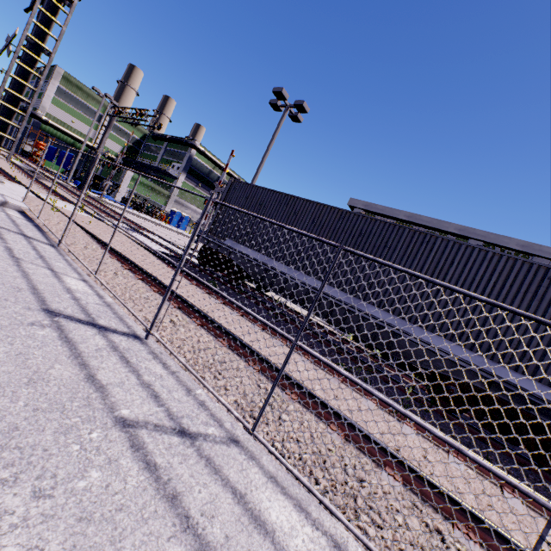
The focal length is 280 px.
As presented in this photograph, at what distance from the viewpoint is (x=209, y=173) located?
52062mm

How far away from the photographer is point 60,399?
7.45 feet

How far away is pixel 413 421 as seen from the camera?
6.83ft

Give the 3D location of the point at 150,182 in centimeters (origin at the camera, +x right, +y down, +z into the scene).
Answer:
(-2016, -1490, 4434)

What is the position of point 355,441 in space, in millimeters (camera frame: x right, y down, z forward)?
(984, 2027, 3369)

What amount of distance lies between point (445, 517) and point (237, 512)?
2260 mm

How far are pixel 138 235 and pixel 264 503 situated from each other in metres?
13.7

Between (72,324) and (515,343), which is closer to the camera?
(72,324)

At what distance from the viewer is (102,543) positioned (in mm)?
1491

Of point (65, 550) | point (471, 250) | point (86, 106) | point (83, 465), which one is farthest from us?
point (86, 106)

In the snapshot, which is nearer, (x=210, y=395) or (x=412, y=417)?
(x=412, y=417)

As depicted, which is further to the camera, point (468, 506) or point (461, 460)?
point (461, 460)

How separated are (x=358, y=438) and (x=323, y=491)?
1.23 meters

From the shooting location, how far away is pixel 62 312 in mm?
3602

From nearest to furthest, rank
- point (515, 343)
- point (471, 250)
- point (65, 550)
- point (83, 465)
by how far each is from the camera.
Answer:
point (65, 550)
point (83, 465)
point (515, 343)
point (471, 250)

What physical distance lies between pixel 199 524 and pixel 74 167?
1431 inches

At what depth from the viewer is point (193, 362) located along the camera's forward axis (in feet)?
12.3

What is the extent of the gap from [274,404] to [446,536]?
6.60 ft

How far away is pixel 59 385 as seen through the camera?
2.42 meters

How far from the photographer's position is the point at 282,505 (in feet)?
7.42

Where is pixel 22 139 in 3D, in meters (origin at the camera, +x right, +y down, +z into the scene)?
(-40.44, -21.70, 44.09)

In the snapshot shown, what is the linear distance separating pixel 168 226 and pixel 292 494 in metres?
37.5

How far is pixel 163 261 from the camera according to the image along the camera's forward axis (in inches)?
366
